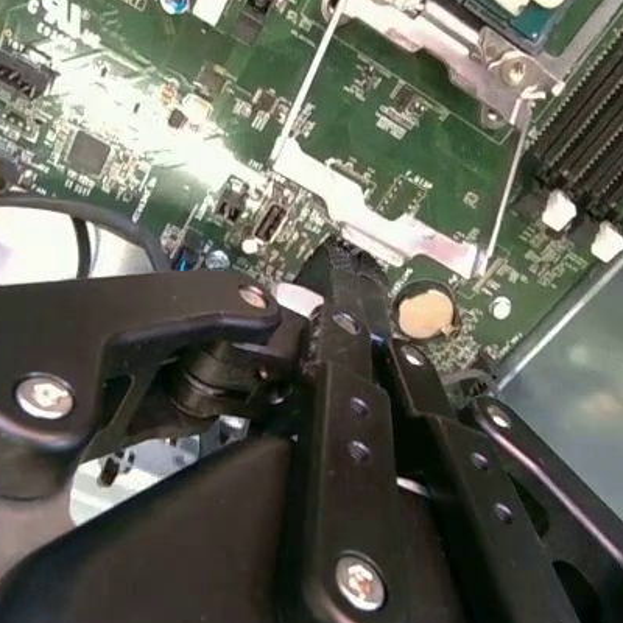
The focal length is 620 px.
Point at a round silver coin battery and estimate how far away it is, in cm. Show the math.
Pixel: (425, 312)
Edge pixels: (419, 280), (430, 339)
Size in the image = sqrt((430 - 419)**2 + (339 - 280)**2) = 60 px
True size ~ 2.2 cm
Depth = focal length * true size / size in the image = 620 * 2.2 / 60 = 22.7 cm
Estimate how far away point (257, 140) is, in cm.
18.8
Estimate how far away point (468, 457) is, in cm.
9.4
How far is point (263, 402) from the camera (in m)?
0.116
